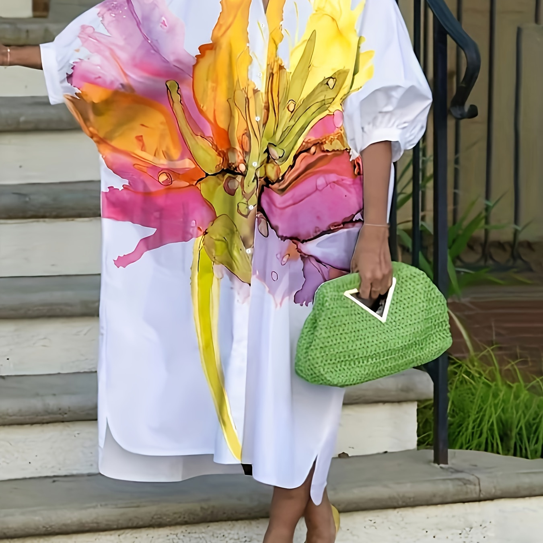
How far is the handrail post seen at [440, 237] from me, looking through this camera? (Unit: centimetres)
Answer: The camera is 243.5 centimetres from the handrail post seen at [440, 237].
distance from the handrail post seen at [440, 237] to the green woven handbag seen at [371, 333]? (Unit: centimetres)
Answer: The distance is about 51.7 centimetres.
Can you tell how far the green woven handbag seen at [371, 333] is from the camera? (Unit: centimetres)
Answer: The green woven handbag seen at [371, 333] sits about 199.9 centimetres away.
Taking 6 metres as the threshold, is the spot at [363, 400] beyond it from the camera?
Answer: No.
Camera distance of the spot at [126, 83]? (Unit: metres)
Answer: 2.078 metres or so.
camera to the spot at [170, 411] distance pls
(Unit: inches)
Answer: The depth is 83.8 inches.
